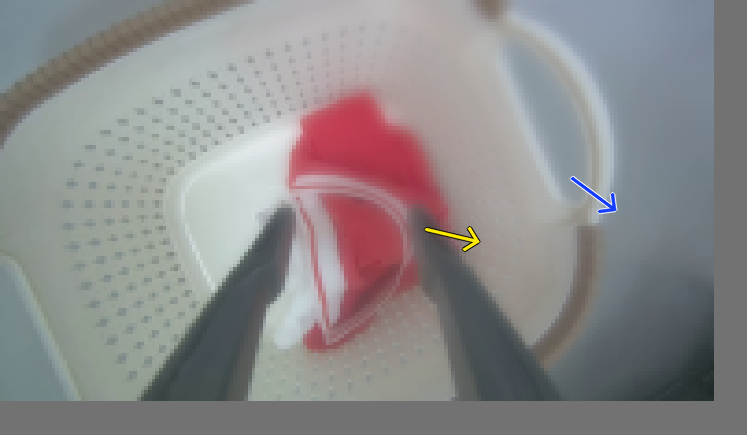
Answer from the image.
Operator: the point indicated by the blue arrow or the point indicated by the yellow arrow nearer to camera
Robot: The point indicated by the yellow arrow sits closer.
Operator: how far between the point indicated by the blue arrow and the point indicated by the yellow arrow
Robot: Approximately 195 mm.
